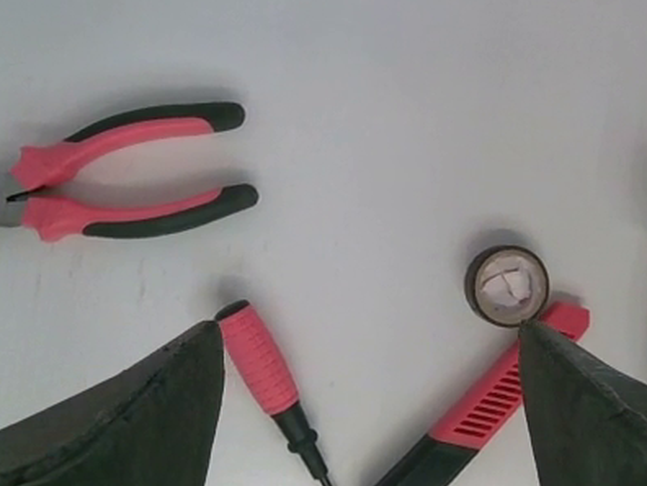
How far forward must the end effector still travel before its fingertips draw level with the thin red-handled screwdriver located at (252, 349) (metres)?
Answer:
around 0.08 metres
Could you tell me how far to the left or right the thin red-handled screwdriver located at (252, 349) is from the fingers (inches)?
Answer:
2 inches to the left
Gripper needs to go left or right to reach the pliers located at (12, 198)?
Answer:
left
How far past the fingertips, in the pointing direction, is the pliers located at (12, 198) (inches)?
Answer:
around 5 inches
